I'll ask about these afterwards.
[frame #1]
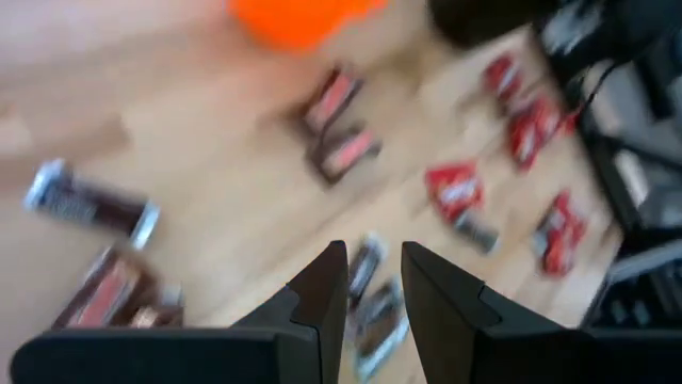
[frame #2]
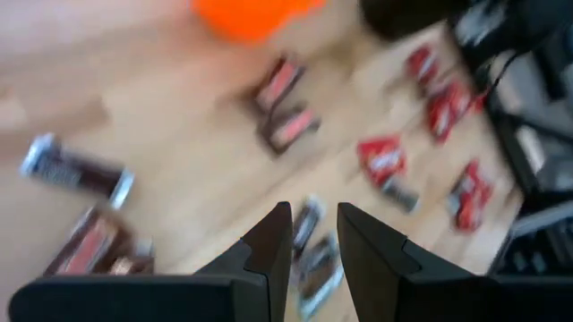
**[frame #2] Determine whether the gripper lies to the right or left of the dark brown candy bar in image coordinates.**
right

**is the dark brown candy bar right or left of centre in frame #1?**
left

